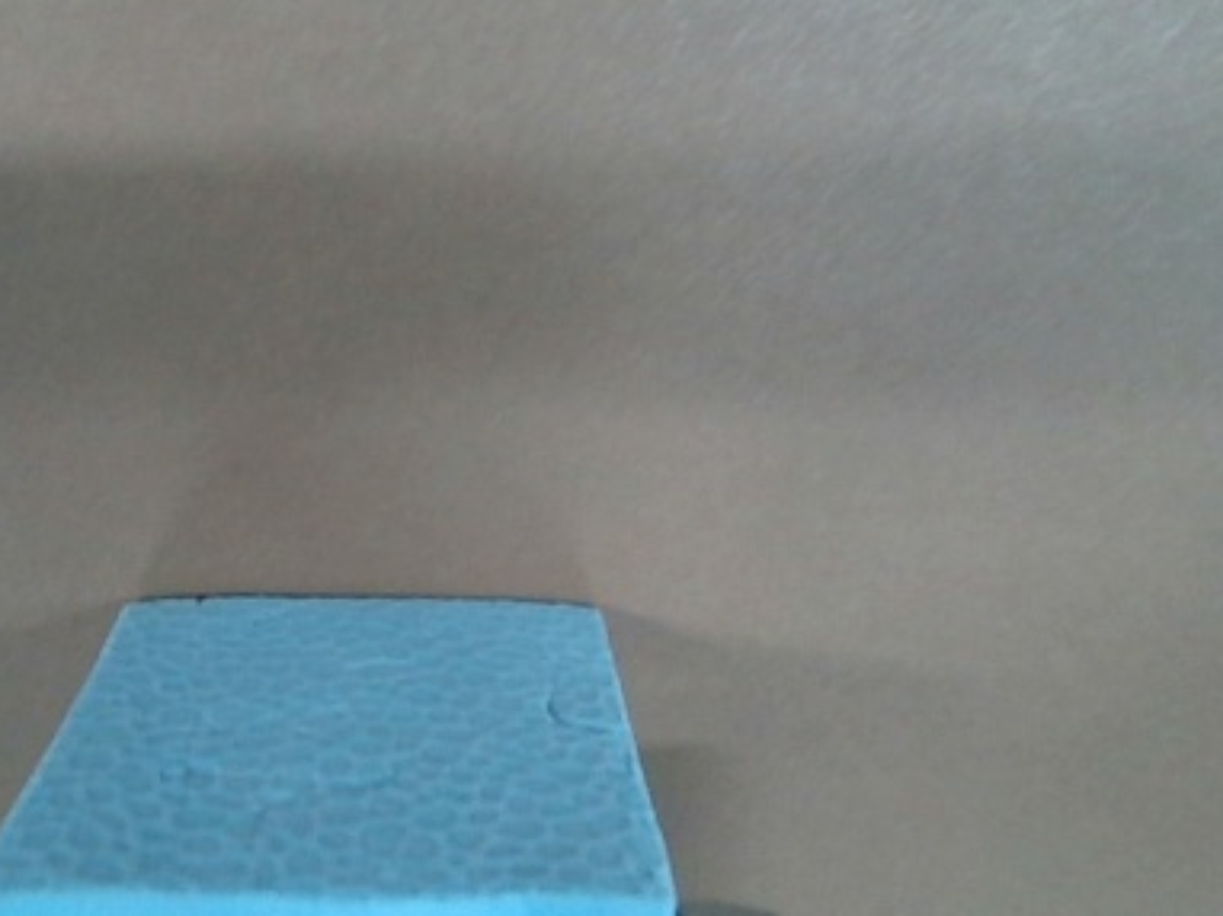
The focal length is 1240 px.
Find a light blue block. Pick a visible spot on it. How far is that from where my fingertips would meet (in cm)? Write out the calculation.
Where the fingertips would meet: at (358, 834), depth ≈ 16.4 cm
Light blue block: at (292, 792), depth ≈ 10.9 cm
Ahead = object depth - fingertip depth = 10.9 - 16.4 = -5.5 cm
Right of the fingertips ≈ -0.2 cm
Down from the fingertips ≈ -2.4 cm
Total distance = √(ahead² + right² + down²) = √((-5.5)² + (-0.2)² + (-2.4)²) = 6.0 cm
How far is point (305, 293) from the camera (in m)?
0.148
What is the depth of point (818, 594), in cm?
15.5
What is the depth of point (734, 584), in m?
0.155
